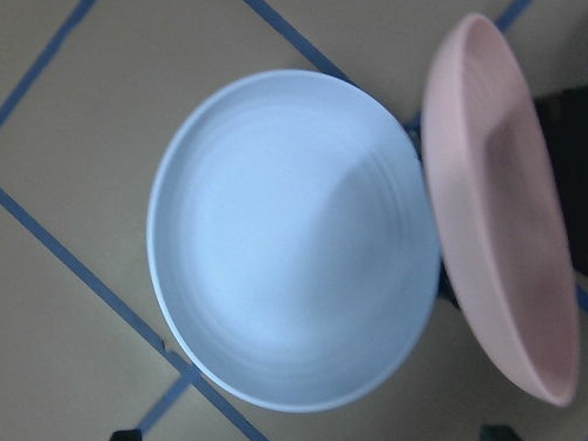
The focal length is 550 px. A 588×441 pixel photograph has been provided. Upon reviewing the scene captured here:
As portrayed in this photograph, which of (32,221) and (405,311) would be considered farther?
(32,221)

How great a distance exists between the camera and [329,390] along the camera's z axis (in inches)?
14.03

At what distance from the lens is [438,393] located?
40.5 centimetres

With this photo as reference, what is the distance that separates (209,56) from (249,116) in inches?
2.54

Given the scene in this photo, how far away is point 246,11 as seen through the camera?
390 mm

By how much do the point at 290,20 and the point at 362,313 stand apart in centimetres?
20.8

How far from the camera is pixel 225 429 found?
41.2cm

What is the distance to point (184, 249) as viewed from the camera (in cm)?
37.5

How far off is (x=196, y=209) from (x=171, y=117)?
0.073m

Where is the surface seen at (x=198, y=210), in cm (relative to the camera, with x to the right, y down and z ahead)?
(-6.6, -0.7, 37.9)

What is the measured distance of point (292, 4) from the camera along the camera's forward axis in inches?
15.25

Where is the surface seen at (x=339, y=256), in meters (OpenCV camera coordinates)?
(0.032, 0.025, 0.381)

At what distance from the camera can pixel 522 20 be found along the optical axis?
0.378m

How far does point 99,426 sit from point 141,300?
0.352ft

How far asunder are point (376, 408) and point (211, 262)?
0.539ft

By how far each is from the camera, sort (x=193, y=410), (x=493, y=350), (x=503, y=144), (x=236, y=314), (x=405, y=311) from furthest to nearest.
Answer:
(x=193, y=410) → (x=236, y=314) → (x=405, y=311) → (x=503, y=144) → (x=493, y=350)

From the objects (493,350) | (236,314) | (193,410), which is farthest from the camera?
(193,410)

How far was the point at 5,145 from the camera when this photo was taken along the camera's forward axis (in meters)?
0.409

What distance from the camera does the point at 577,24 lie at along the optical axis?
37.5 centimetres

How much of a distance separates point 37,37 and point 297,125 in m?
0.206

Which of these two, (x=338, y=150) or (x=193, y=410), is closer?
(x=338, y=150)

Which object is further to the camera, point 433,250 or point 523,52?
point 523,52

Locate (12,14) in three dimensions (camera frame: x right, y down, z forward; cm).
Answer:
(-20.7, -15.1, 40.0)
